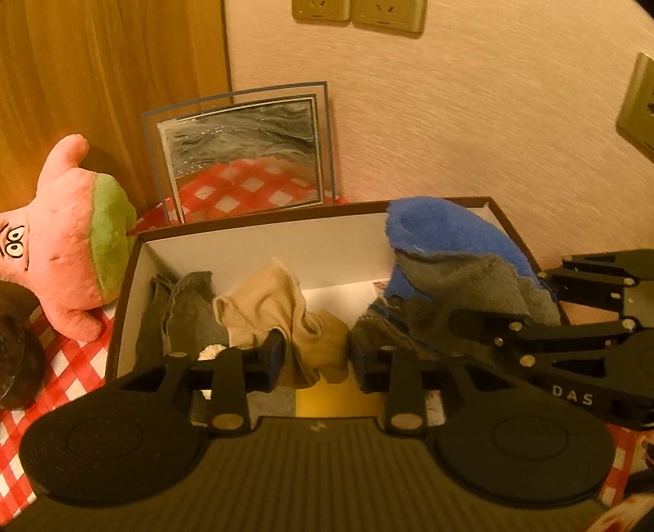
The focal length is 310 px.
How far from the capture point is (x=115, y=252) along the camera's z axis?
10.95 inches

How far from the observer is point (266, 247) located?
0.892 ft

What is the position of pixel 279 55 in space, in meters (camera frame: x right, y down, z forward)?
(-0.053, -0.280, 0.347)

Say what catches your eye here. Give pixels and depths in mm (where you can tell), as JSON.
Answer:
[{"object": "crumpled beige cloth", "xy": [270, 303], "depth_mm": 148}, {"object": "dark jar", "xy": [16, 348]}, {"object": "open brown box", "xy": [262, 227], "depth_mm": 253}, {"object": "red checked tablecloth", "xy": [53, 368]}, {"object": "pink star plush", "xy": [70, 246], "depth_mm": 226}, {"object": "grey cloth", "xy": [192, 303], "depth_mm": 269}]

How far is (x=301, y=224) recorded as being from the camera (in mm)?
258

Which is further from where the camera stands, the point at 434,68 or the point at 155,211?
the point at 155,211

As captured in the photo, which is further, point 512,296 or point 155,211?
point 155,211

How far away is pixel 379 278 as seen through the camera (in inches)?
13.39

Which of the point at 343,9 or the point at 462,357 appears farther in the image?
the point at 343,9

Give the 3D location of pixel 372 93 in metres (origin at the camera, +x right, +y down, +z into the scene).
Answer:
(0.063, -0.194, 0.314)

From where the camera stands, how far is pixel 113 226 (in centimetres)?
27.1

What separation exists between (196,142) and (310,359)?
28.2 centimetres

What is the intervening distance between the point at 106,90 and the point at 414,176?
1.336 feet

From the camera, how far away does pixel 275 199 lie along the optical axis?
1.406 ft

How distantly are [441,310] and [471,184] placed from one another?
211 mm

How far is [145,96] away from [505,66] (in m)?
0.429

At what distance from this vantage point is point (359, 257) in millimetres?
305

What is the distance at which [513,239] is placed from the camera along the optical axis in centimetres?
24.2
